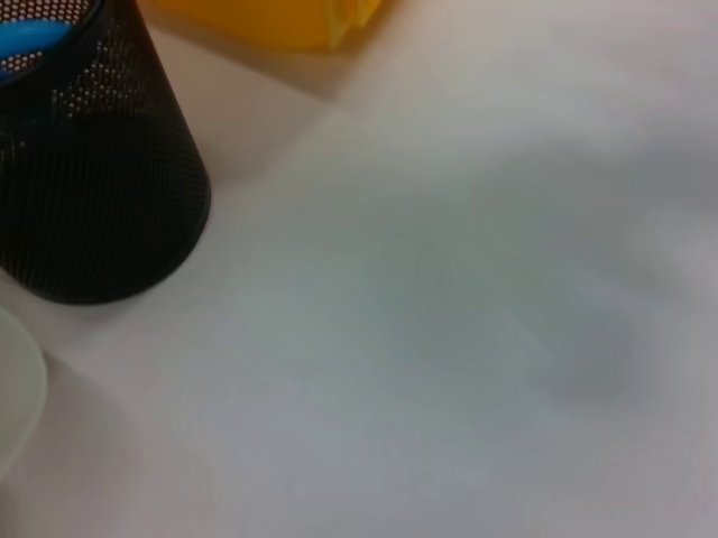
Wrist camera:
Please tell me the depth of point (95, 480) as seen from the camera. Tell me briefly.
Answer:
Looks like 8.4 in.
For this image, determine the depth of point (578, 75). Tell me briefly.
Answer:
Maybe 10.8 in.
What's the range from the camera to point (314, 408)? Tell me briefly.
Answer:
8.7 in, roughly.
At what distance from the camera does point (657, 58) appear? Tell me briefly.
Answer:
I'd say 10.9 in.
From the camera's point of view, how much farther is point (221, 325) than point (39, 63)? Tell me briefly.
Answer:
The gap is 3.3 in.
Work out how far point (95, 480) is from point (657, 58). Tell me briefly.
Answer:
10.2 in or so.
